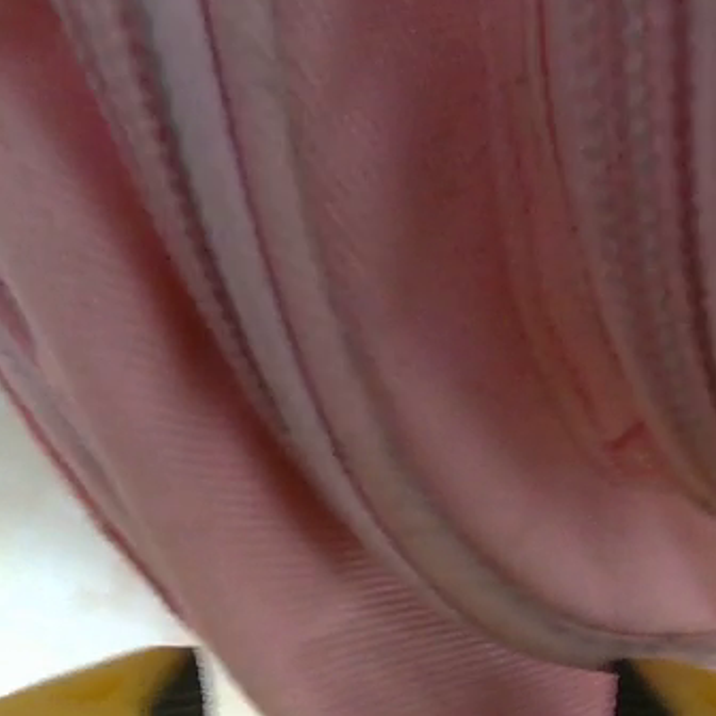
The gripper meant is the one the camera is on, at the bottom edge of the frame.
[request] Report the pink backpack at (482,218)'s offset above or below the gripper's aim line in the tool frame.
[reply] up by 5.1 centimetres
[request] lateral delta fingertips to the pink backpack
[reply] right by 0.7 centimetres
